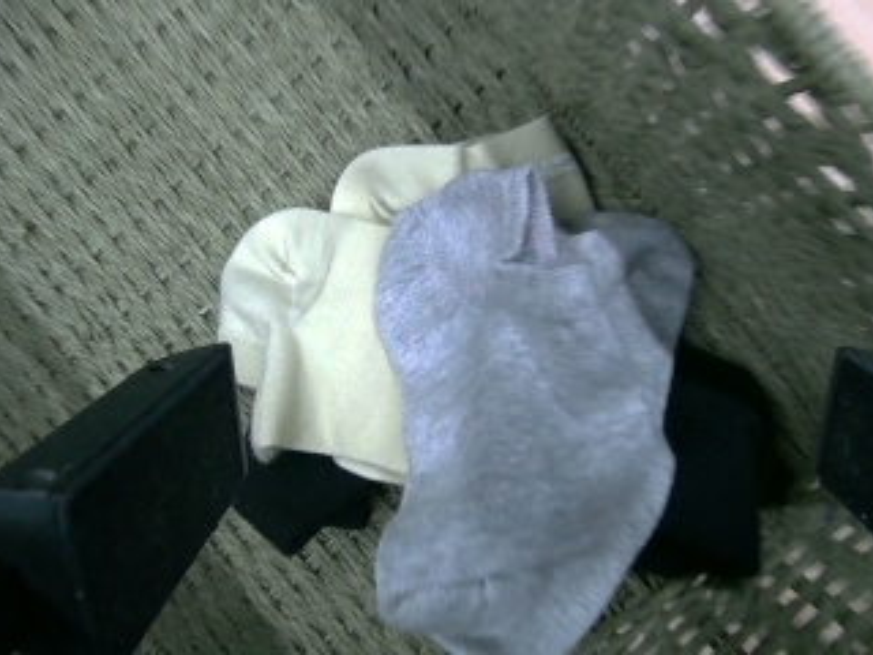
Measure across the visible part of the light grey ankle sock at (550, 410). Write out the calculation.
Real size ≈ 7.8 cm
Edges: (405, 410), (661, 410)
Size in the image = 661 - 405 = 256 px
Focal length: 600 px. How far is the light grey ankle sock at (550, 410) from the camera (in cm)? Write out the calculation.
Depth = focal length · real size / size in the image = 600 · 7.8 / 256 = 18.3 cm
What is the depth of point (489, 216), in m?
0.182
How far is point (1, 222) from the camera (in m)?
0.232
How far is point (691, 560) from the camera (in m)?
0.180
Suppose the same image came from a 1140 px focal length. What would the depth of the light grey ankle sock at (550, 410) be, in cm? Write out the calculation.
Depth = focal length · real size / size in the image = 1140 · 7.8 / 256 = 34.7 cm
